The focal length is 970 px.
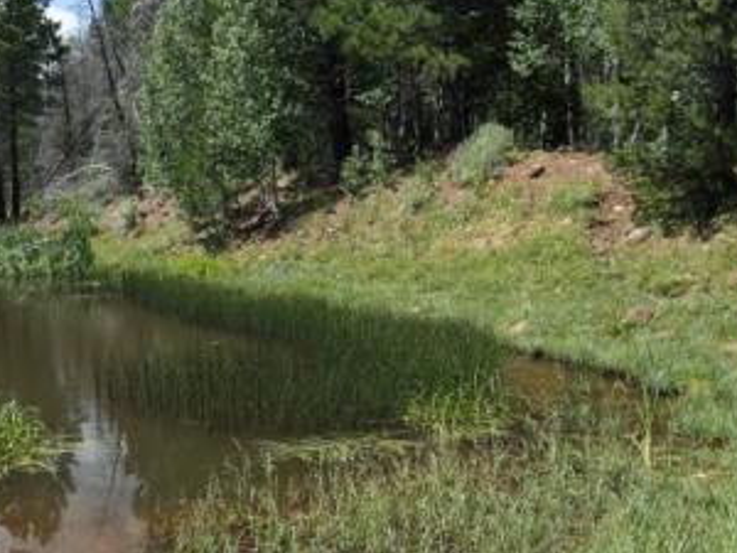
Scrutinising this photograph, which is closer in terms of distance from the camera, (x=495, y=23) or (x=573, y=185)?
(x=573, y=185)

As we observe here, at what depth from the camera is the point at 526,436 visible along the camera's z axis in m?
11.5

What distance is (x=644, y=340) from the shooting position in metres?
16.6

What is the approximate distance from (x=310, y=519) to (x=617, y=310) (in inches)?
459

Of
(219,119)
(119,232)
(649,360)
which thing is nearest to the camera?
(649,360)

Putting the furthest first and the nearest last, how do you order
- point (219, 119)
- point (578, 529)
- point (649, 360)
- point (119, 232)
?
point (119, 232), point (219, 119), point (649, 360), point (578, 529)

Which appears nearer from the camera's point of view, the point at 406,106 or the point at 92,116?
the point at 406,106

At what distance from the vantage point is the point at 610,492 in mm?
8931

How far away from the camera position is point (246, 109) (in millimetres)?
34321

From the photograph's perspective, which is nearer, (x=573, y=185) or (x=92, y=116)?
(x=573, y=185)

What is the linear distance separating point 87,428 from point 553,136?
28.3 m

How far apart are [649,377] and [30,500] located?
909 centimetres

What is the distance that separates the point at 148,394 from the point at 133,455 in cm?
318

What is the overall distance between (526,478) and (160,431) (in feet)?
16.7

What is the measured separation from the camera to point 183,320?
22.4m

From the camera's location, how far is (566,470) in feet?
31.5

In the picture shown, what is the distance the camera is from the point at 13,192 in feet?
176

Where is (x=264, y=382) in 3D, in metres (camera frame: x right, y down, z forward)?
(-1.64, 1.65, 14.76)

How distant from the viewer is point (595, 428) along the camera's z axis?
11.7 m

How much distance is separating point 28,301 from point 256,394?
15798mm

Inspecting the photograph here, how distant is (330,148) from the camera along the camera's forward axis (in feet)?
126

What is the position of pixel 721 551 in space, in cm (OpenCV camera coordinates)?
(238, 190, 673)

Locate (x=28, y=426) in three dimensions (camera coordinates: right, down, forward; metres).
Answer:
(-4.17, 1.82, 11.31)
